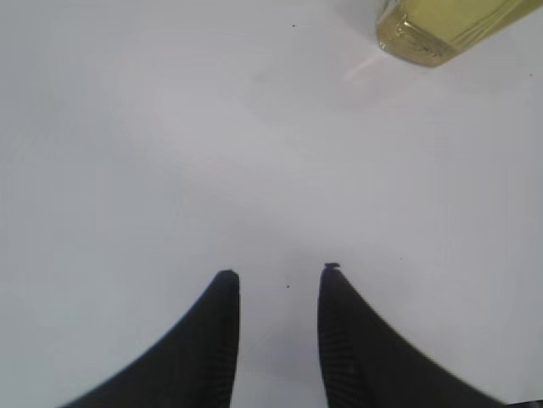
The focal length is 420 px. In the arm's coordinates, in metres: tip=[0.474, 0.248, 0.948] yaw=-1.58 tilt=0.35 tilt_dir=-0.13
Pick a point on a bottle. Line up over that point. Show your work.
Bottle: at (441, 29)
Going straight down, the gripper lands at: (265, 228)
Offset right in the picture ≈ 0.107 m
Offset up in the picture ≈ 0.128 m
Picture right, in the arm's axes = (cos(yaw), sin(yaw)) = (cos(-1.58), sin(-1.58)) = (-0.009, -1.000)
Picture up, in the arm's axes = (-sin(yaw), cos(yaw)) = (1.000, -0.009)
Move = offset right × picture right + offset up × picture up = 0.107 × (-0.009, -1.000) + 0.128 × (1.000, -0.009) = (0.127, -0.108) m
Goal = tip + move = (0.474, 0.248) + (0.127, -0.108) = (0.601, 0.140) m
Distance to move = √(0.127² + (-0.108)²) = 0.167 m
Already lined up (within 0.02 m)? 0.167 ≥ 0.02, so no
